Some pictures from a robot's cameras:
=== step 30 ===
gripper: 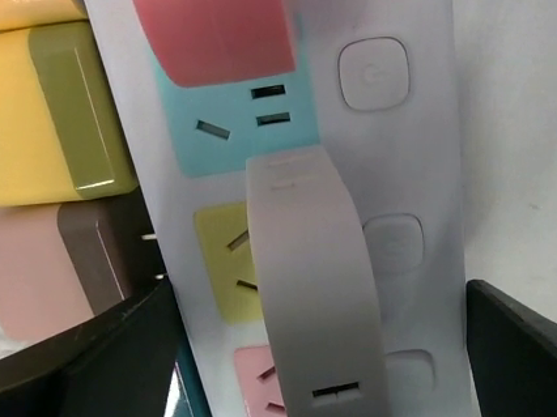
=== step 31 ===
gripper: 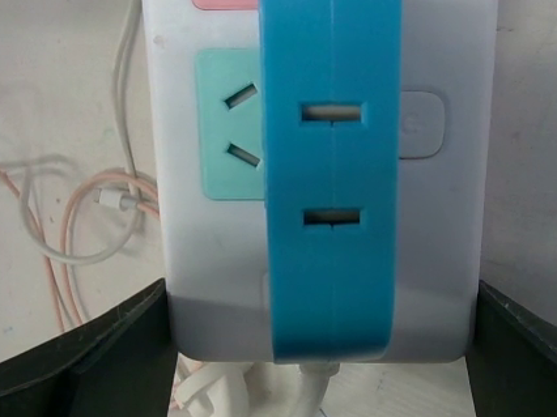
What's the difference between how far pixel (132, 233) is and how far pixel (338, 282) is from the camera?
approximately 14.2 cm
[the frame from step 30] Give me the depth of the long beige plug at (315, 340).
approximately 9.5 cm
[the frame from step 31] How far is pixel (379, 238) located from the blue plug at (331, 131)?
approximately 2.1 cm
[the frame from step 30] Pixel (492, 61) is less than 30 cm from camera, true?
yes
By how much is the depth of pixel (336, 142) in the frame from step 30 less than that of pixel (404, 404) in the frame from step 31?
4.5 cm
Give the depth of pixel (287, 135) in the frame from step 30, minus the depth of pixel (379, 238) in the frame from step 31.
2.6 cm
